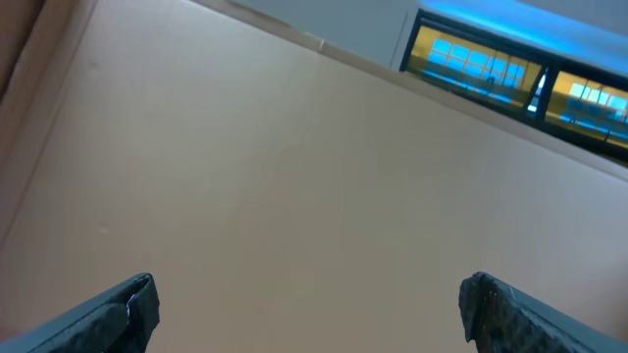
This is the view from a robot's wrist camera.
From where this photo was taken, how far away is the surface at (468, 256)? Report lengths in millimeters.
The depth is 704 millimeters.
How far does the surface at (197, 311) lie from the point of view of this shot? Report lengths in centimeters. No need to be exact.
It's about 66 centimeters away.
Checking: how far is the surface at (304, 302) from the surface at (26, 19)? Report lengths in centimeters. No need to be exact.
approx 81 centimeters
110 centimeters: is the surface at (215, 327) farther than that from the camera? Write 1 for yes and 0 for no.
0
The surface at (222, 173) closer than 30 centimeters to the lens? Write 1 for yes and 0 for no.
0
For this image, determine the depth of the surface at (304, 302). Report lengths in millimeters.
About 678 millimeters.
